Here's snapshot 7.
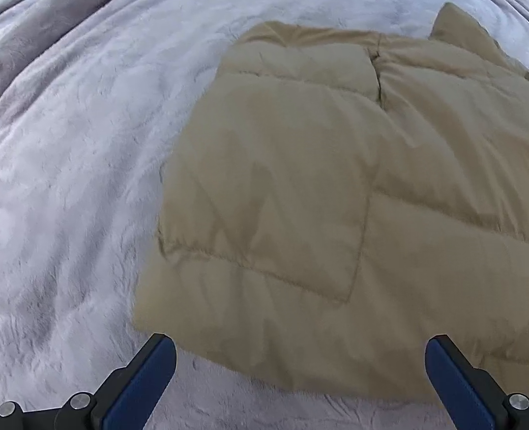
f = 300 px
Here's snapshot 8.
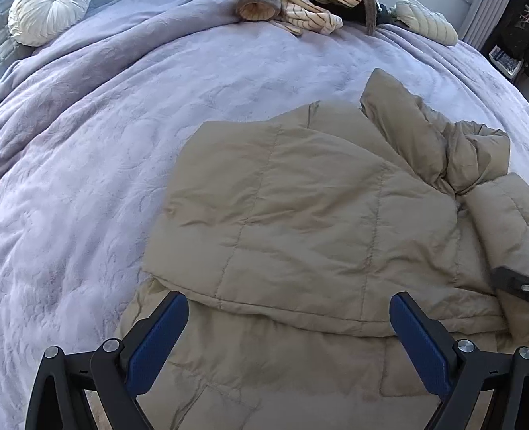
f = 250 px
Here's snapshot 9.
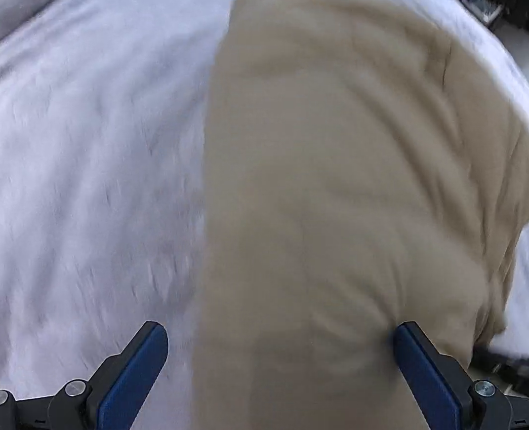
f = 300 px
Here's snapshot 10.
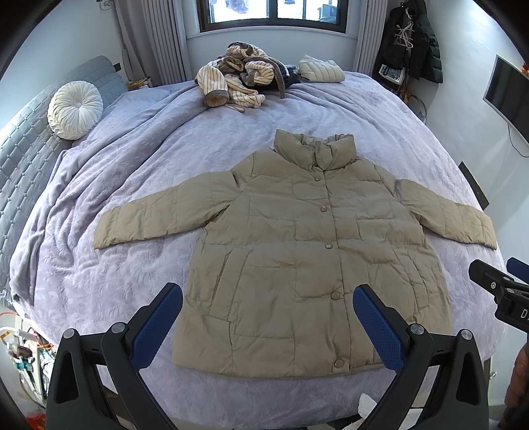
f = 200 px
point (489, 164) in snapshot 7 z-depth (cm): 13
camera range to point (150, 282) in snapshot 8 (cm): 18
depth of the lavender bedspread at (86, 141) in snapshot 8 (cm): 29
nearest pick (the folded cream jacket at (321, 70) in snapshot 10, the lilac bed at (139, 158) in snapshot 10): lilac bed
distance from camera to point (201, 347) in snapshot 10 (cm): 26
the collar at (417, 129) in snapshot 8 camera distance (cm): 21
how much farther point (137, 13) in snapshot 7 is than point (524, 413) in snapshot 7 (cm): 27
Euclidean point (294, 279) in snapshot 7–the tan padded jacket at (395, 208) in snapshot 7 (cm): 6
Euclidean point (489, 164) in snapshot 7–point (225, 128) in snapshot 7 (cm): 15
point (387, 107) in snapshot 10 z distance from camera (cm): 76
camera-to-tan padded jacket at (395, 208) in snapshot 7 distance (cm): 14
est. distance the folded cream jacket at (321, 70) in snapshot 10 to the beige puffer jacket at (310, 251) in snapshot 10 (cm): 104
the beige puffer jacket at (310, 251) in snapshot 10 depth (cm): 36
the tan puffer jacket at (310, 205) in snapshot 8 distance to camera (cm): 18
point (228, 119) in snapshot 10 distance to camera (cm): 69
